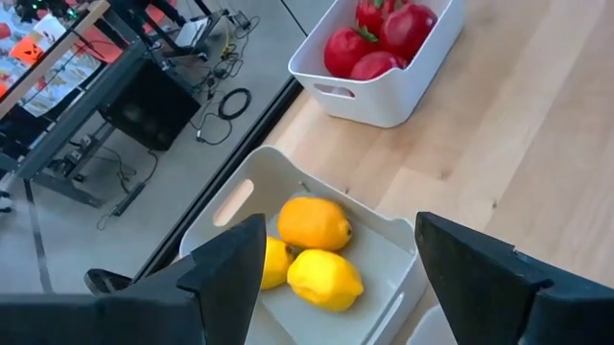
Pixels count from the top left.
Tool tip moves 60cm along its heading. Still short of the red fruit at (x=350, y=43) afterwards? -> No
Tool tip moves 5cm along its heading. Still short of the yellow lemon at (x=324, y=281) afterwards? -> Yes
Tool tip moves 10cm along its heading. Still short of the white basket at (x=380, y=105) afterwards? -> Yes
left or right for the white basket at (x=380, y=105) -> Right
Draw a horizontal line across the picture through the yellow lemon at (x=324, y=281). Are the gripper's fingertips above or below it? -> Above
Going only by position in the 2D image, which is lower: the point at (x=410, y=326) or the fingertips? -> The point at (x=410, y=326)
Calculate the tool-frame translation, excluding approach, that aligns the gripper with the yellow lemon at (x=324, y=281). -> Right 0.2cm; down 11.2cm
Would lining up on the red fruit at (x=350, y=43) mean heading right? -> Yes
